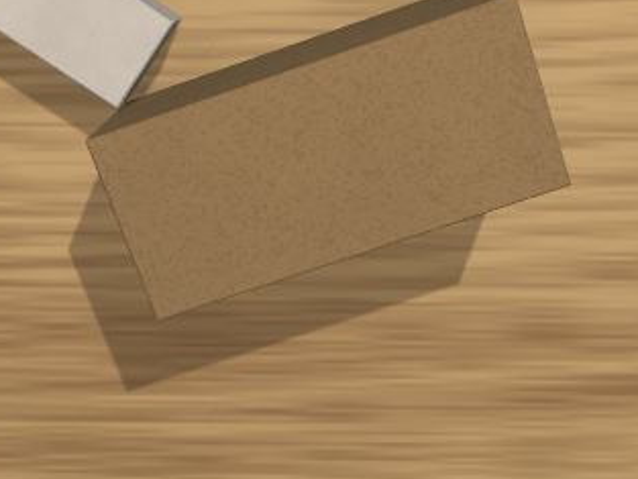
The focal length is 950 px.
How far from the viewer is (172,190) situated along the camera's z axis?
0.300 meters

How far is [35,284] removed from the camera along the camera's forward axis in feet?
1.287

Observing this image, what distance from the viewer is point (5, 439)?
413 millimetres

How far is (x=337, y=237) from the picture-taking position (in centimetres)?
30.6

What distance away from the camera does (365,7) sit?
362 millimetres

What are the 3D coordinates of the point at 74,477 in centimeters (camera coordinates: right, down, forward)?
(-10.6, 10.2, 41.9)

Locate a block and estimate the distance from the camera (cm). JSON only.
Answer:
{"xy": [70, 9], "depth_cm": 33.1}

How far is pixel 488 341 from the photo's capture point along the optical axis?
40.5 cm

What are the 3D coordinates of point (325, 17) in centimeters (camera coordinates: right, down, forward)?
(0.2, -8.6, 36.3)

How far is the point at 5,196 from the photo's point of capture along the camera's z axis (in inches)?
14.99

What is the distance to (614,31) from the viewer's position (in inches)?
14.48

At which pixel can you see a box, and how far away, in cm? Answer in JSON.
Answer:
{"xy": [329, 147], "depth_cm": 29.7}
